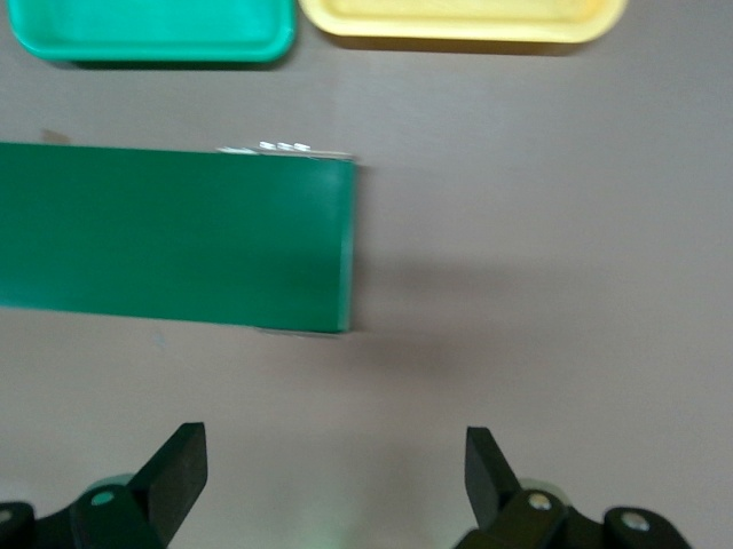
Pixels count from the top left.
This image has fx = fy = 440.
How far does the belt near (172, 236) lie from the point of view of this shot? 38 cm
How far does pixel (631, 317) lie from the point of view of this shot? 44 cm
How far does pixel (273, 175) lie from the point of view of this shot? 36 cm
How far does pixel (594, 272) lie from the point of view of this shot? 43 cm
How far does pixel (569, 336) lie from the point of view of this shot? 45 cm
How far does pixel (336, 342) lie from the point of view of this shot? 47 cm
